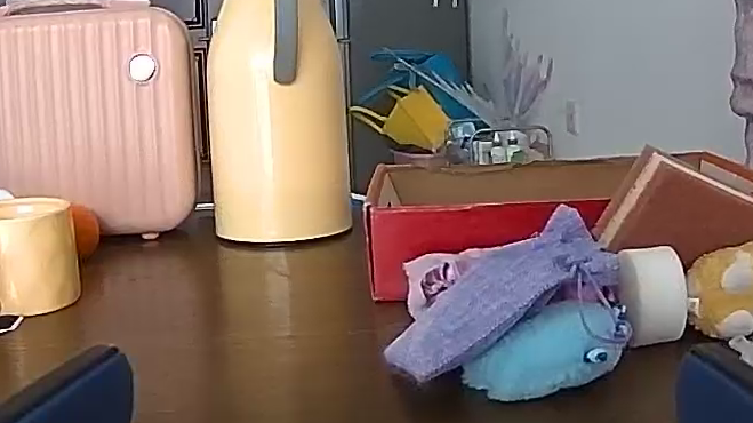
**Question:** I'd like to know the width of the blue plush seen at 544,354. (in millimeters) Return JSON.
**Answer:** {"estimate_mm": 45}

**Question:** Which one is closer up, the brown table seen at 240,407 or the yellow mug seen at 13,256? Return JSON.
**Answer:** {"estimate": "brown table"}

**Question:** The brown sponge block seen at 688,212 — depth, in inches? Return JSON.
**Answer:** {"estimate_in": 20.3}

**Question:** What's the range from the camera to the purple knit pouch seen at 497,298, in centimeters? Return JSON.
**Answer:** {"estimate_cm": 43.4}

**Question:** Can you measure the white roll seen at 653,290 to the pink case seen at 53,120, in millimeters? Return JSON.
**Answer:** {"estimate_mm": 608}

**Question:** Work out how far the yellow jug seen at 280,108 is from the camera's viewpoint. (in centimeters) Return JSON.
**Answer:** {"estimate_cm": 80.8}

